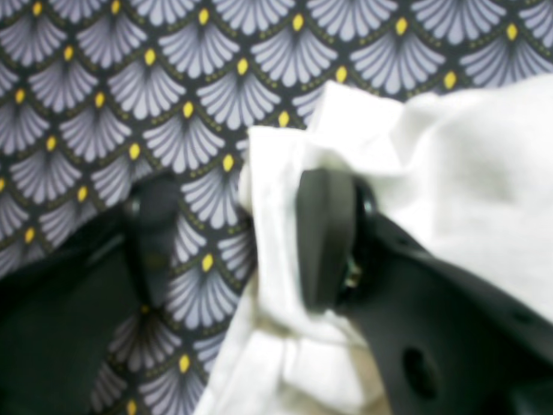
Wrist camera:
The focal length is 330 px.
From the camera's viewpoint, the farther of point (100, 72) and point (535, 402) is point (100, 72).
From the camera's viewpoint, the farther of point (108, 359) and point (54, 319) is point (108, 359).
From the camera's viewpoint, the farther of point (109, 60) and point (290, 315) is point (109, 60).
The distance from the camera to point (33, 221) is 12.2 centimeters.
